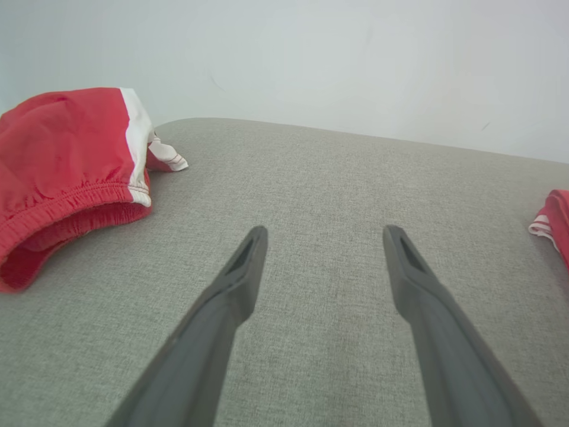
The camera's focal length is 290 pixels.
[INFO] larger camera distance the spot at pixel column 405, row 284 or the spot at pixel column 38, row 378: spot at pixel column 38, row 378
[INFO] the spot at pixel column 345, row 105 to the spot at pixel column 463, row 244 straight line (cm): 45.6
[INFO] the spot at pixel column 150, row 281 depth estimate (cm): 21.5
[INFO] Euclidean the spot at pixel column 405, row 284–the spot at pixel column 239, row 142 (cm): 35.9
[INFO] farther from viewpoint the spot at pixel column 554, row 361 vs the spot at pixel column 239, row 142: spot at pixel column 239, row 142
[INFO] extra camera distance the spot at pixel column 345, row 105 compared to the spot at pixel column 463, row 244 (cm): 37.6
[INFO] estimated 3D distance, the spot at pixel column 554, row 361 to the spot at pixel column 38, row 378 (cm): 31.5
